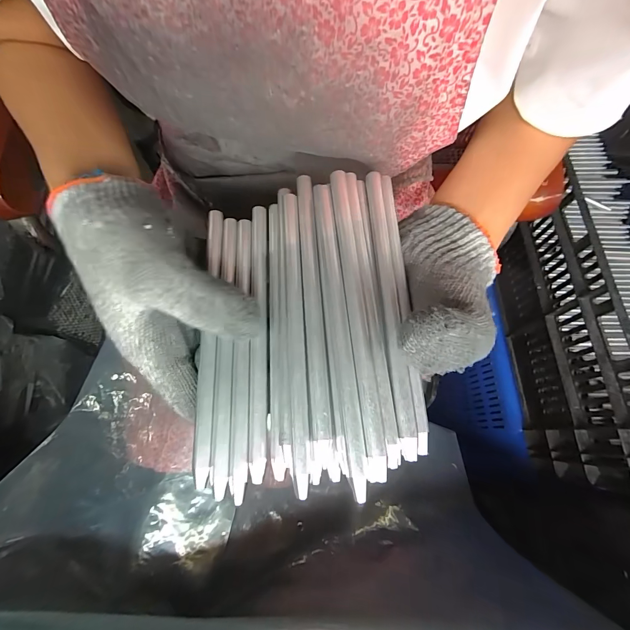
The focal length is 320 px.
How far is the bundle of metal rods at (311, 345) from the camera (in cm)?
16.4
